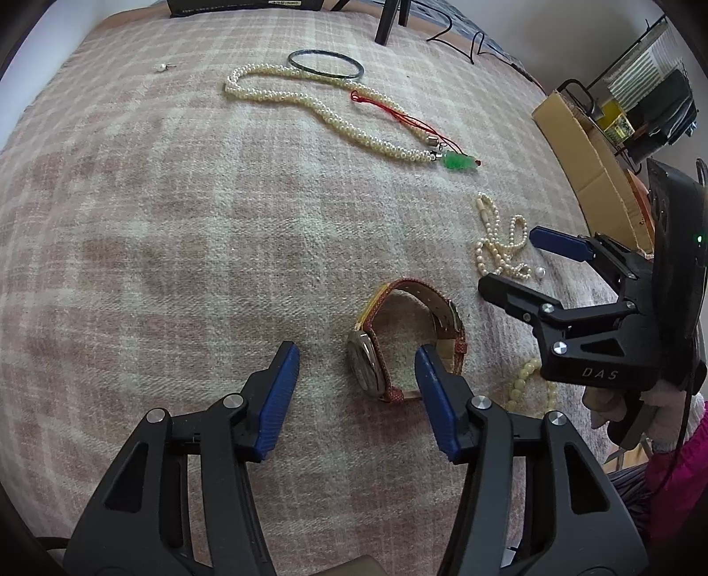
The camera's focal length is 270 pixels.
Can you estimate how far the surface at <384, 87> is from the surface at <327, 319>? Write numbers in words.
twenty-one centimetres

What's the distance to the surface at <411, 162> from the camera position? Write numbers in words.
seventeen centimetres

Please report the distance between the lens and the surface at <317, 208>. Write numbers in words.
fourteen centimetres

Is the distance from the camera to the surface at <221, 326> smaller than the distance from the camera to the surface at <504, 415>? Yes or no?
no

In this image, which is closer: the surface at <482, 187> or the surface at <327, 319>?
the surface at <327, 319>

